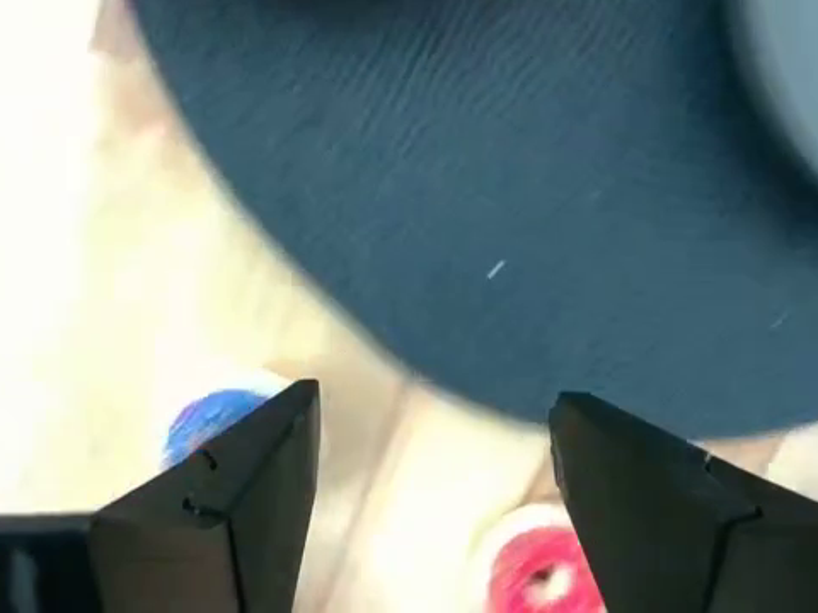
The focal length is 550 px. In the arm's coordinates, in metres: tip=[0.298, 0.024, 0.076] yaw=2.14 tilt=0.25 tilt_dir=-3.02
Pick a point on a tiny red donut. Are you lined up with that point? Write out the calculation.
Tiny red donut: pixel (541, 571)
Where the gripper would land: (401, 345)
Offset right in the picture ≈ 0.048 m
Offset up in the picture ≈ -0.081 m
Picture right, in the arm's axes = (cos(yaw), sin(yaw)) = (cos(2.14), sin(2.14)) = (-0.539, 0.842)
Picture up, in the arm's axes = (-sin(yaw), cos(yaw)) = (-0.842, -0.539)
Move = offset right · picture right + offset up · picture up = 0.048 · (-0.539, 0.842) + (-0.081) · (-0.842, -0.539) = (0.042, 0.084) m
Target = tip + move = (0.298, 0.024) + (0.042, 0.084) = (0.340, 0.108) m
Length of the move = √(0.042² + 0.084²) = 0.094 m
Lined up (within 0.02 m)? 0.094 ≥ 0.02, so no
